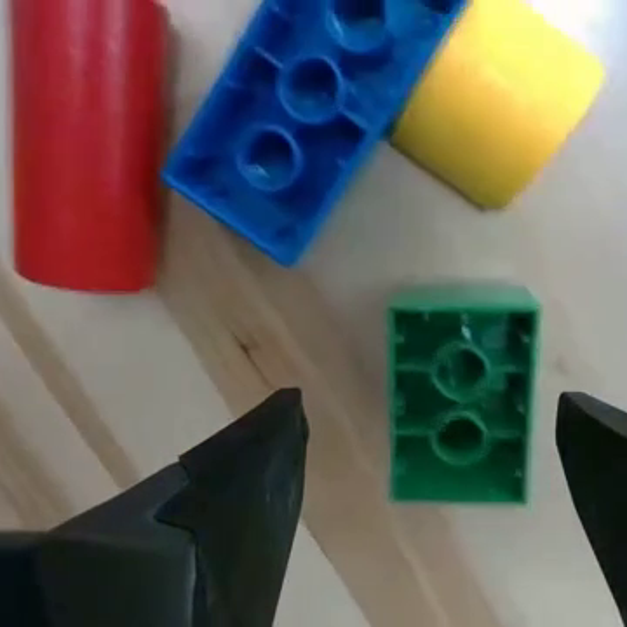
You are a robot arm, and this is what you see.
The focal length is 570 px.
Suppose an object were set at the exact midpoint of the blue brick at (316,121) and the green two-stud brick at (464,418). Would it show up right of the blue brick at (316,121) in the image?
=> yes
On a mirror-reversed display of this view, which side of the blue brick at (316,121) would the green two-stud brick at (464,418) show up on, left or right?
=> left
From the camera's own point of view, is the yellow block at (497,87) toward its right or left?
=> right
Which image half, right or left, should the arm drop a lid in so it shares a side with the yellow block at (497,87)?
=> right
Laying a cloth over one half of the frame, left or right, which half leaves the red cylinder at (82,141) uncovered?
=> right
